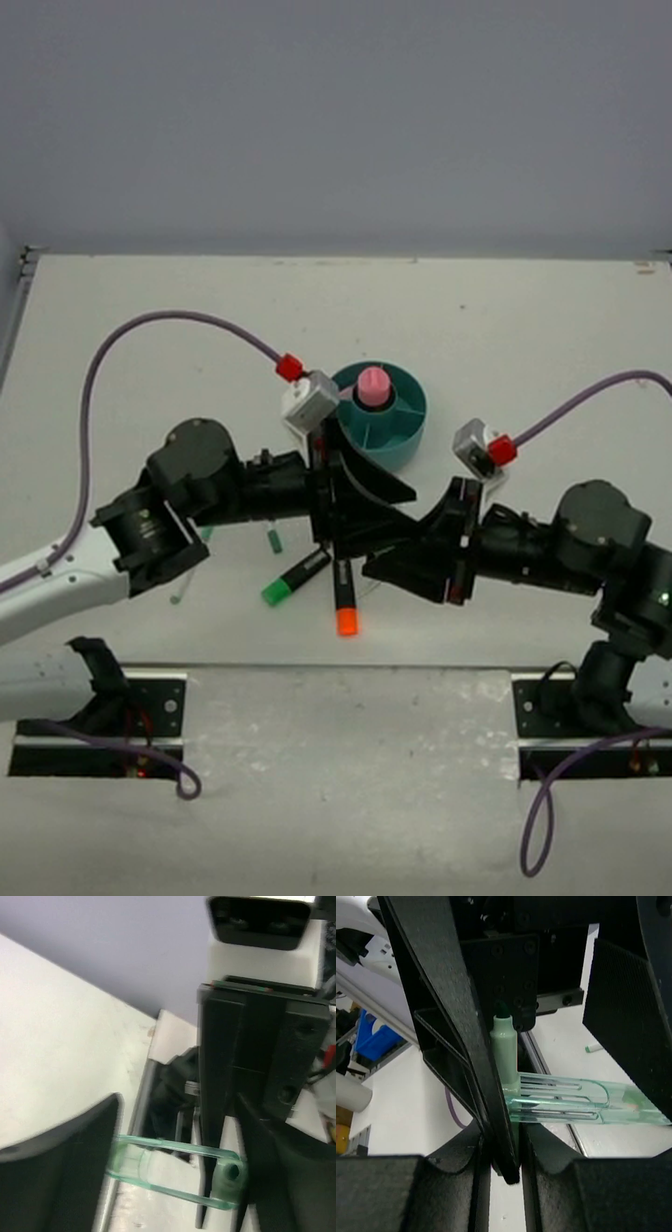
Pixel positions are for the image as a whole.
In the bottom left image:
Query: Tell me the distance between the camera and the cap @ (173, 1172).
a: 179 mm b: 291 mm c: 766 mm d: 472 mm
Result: d
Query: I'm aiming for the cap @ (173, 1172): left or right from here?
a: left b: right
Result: a
